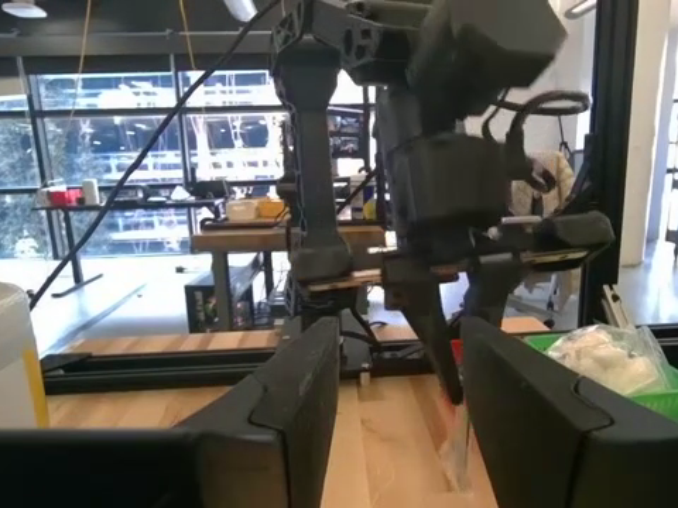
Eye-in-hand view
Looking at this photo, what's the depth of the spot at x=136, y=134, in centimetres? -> 427.9cm.
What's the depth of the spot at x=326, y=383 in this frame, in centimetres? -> 8.3cm.
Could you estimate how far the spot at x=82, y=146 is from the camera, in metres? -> 4.309m.
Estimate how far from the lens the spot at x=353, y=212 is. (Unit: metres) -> 2.131m.
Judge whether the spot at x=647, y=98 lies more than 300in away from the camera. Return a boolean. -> False
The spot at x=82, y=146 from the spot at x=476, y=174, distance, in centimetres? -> 483.8cm.
